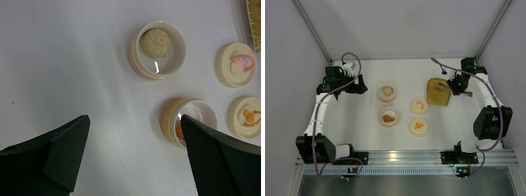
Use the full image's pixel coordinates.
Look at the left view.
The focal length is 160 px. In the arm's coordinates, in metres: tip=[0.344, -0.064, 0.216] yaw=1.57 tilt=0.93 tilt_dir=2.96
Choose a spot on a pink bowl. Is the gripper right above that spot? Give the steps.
Pink bowl: at (137, 61)
Going straight down, the gripper lands at: (112, 110)
Offset right in the picture: about 0.043 m
Offset up in the picture: about 0.098 m
Picture right, in the arm's axes = (cos(yaw), sin(yaw)) = (cos(1.57), sin(1.57)) = (0.001, 1.000)
Picture up, in the arm's axes = (-sin(yaw), cos(yaw)) = (-1.000, 0.001)
Move = offset right * picture right + offset up * picture up = 0.043 * (0.001, 1.000) + 0.098 * (-1.000, 0.001) = (-0.098, 0.043) m
Target = tip + move = (0.344, -0.064) + (-0.098, 0.043) = (0.246, -0.021) m
Distance to move = sqrt((-0.098)^2 + 0.043^2) = 0.107 m
Lined up (within 0.02 m)? 0.107 >= 0.02, so no
